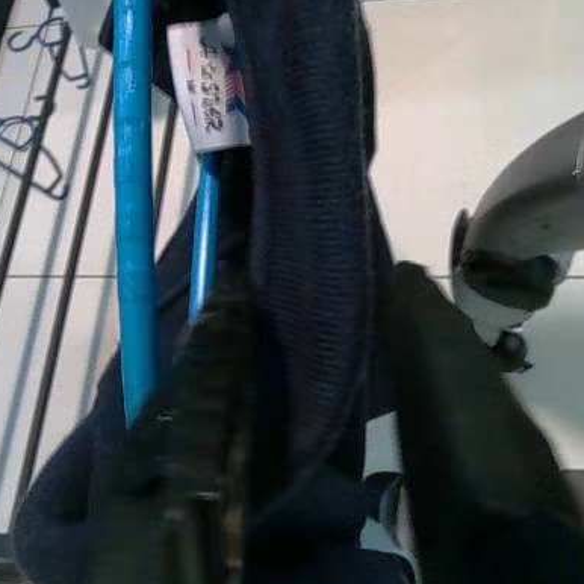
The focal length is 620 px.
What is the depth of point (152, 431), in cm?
6.8
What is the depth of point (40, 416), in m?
0.853
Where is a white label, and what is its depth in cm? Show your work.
Position in the image: (209, 91)
Opposite edges: (198, 23), (219, 148)
Apparent size = √((219 − 198)² + (148 − 23)²) = 127 px
True size ≈ 2.6 cm
Depth = focal length × true size ÷ apparent size = 620 × 2.6 ÷ 127 = 12.7 cm
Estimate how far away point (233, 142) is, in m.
0.131
